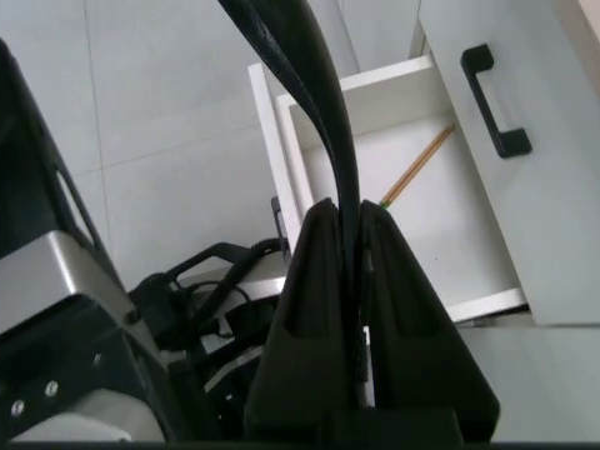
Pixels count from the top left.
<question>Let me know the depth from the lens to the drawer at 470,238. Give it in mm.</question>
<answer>Its depth is about 559 millimetres.</answer>
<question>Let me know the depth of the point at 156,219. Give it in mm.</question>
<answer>Its depth is about 1128 millimetres.</answer>
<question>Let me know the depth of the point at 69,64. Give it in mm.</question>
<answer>Its depth is about 1307 millimetres.</answer>
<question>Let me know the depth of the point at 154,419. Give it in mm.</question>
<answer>Its depth is about 287 millimetres.</answer>
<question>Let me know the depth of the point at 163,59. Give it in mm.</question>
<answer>Its depth is about 1206 millimetres.</answer>
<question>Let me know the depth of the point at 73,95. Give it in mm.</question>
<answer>Its depth is about 1283 millimetres.</answer>
